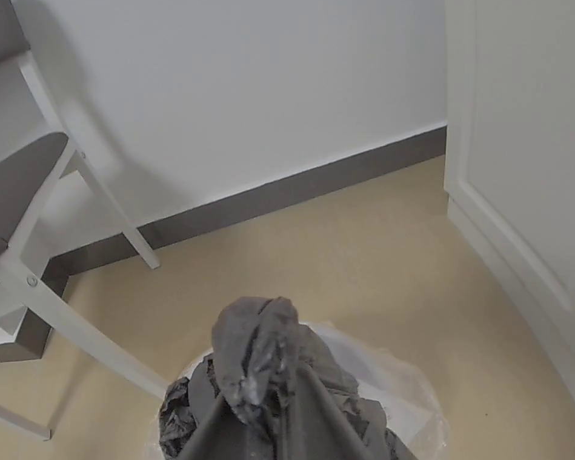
> Give me the range from the camera to the surface at (x=81, y=83). Give it in metres.
0.522 m.
> Looking at this photo, what's the depth of the surface at (x=543, y=156) in metres?
0.316 m.
> Tell me the distance from the viewpoint to the surface at (x=511, y=133). Give it in metres.
0.360 m.
